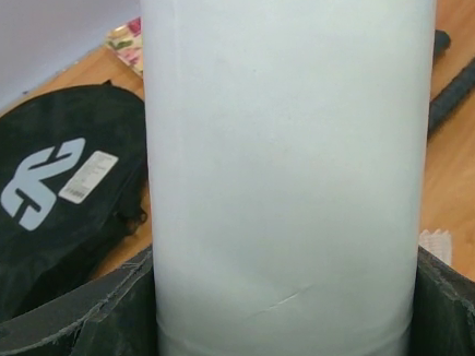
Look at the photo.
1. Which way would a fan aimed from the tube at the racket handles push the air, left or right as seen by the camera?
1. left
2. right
2
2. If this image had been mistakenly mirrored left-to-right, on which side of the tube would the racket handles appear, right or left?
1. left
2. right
1
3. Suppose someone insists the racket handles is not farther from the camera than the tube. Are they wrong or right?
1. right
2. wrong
2
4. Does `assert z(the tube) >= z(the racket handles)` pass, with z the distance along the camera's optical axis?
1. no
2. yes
1
